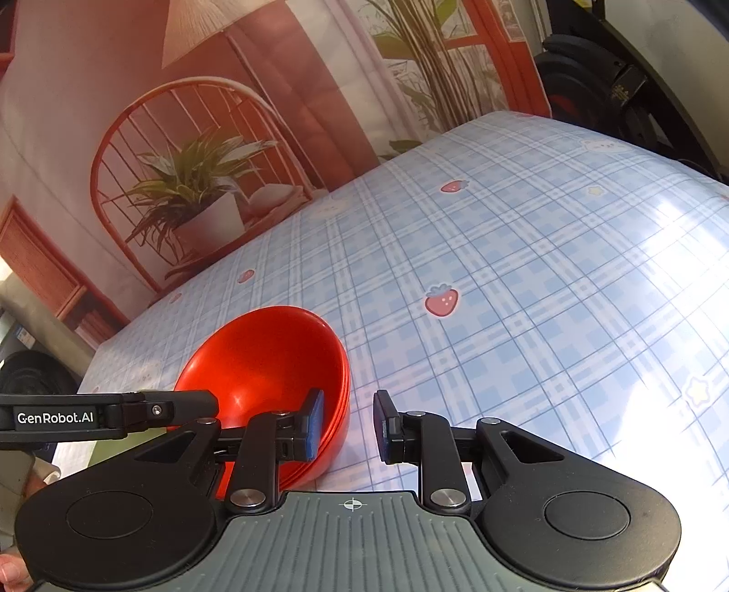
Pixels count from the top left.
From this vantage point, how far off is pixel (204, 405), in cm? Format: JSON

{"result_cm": 16.3}

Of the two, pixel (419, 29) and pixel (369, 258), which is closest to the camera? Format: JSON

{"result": "pixel (369, 258)"}

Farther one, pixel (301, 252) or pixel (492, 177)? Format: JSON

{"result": "pixel (301, 252)"}

